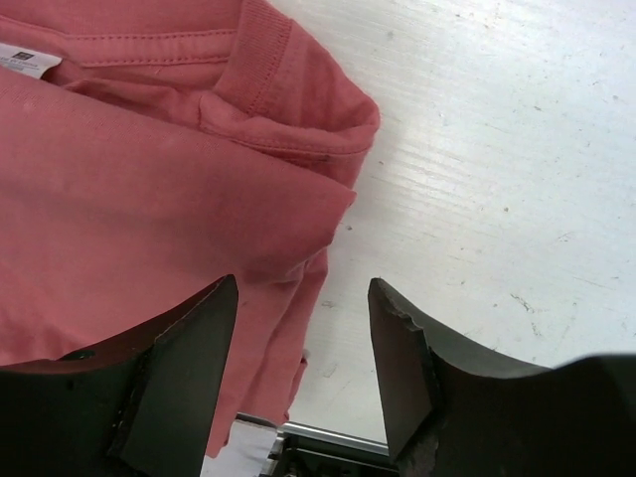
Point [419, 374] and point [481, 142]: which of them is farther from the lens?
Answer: Point [481, 142]
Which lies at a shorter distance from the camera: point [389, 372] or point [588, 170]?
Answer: Point [389, 372]
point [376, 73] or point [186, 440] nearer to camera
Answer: Point [186, 440]
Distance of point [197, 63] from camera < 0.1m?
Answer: No
